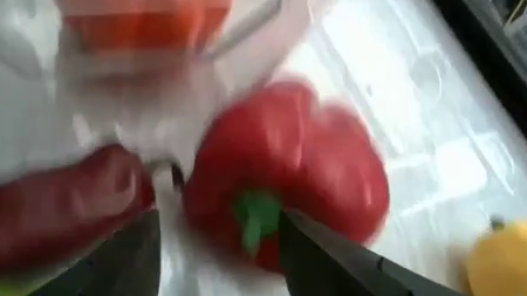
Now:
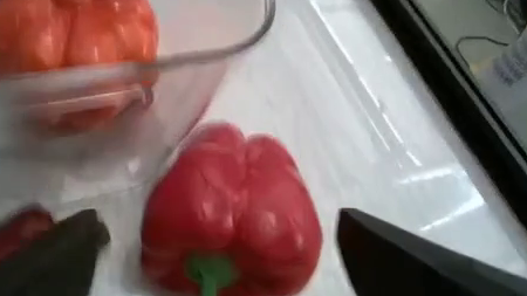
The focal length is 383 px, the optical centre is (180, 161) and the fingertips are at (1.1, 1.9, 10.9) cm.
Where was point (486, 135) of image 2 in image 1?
[522, 95]
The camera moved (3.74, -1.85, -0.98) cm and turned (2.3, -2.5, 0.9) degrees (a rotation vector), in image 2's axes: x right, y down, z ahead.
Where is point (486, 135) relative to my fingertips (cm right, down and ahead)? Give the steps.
Match in image 1: (522, 95)
Lens distortion: small
With the camera's turn undone = (522, 95) rotated by (-2.3, 2.5, -0.9) degrees = (550, 103)
Disparity in x = 550 - 486 = 64 px
Pixels from centre = 550 - 180 = 370 px
Depth = (focal length · move right - pixels from centre · move ahead) / disparity = (383 · 3.74 - 370 · (-0.98)) / 64 = (1432.42 - (-362.6)) / 64 = 1795.02 / 64 = 28.0 cm
Right of the camera ≈ 22.7 cm
Down from the camera ≈ -2.0 cm
From the fingertips = (right, down, depth) - fingertips = (22.7, -2.0, 28.0) - (1.1, 1.9, 10.9) = (21.6, -3.9, 17.1) cm
Between the fingers? no
